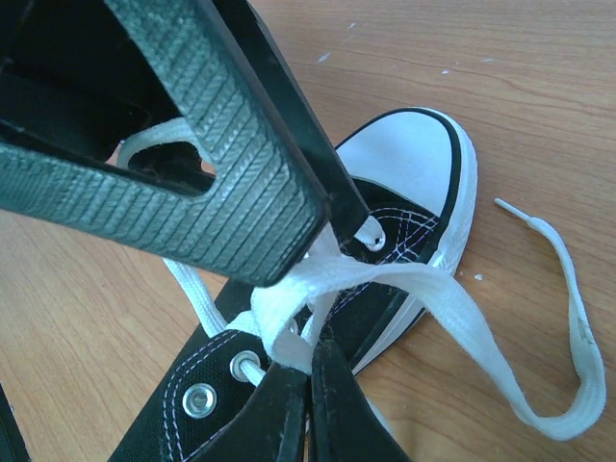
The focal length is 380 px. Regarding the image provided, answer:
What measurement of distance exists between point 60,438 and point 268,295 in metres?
0.208

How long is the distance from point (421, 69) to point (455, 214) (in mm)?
139

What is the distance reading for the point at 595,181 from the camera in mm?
168

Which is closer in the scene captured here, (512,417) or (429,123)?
(512,417)

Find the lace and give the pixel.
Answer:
(318, 283)

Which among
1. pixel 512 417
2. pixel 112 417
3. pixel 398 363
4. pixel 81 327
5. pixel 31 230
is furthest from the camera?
pixel 31 230

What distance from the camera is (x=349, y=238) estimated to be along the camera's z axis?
0.105m

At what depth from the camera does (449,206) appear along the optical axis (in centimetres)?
15.1

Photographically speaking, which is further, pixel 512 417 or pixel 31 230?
pixel 31 230

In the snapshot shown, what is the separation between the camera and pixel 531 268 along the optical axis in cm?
16.0

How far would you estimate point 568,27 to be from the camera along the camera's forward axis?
21.9 cm

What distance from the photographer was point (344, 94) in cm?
26.3

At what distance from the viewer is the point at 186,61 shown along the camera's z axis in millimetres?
48

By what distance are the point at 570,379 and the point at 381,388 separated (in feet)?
0.227

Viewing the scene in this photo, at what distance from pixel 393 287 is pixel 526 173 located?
0.317 ft

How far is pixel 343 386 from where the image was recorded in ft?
0.227

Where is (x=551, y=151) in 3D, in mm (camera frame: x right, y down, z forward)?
(119, -39, 184)

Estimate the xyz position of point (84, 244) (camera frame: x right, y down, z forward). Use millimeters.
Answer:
(-171, 11, 285)
